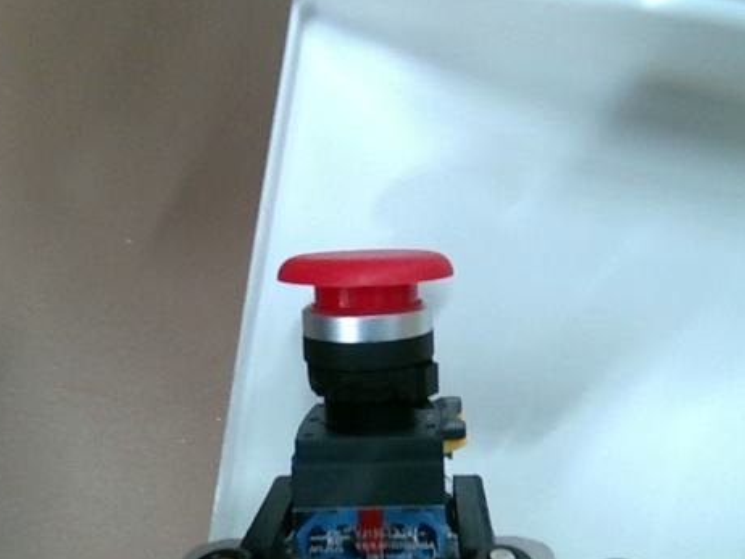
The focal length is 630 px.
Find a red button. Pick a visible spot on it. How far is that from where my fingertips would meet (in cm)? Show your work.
Where the fingertips would meet: pixel (377, 508), depth ≈ 16.4 cm
Red button: pixel (366, 282), depth ≈ 13.9 cm
Ahead = object depth − fingertip depth = 13.9 − 16.4 = -2.5 cm
Right of the fingertips ≈ -0.1 cm
Down from the fingertips ≈ -5.9 cm
Straight-line distance = √(ahead² + right² + down²) = √((-2.5)² + (-0.1)² + (-5.9)²) = 6.4 cm
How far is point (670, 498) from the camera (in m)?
0.278
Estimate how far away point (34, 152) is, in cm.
33.1
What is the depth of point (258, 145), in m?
0.328
